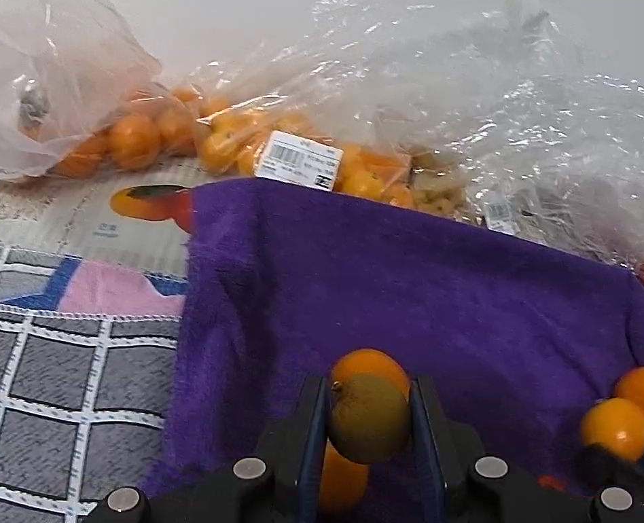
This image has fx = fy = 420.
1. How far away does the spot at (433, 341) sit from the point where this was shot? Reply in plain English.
Roughly 0.223m.
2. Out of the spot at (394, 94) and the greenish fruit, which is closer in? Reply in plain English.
I'd say the greenish fruit.
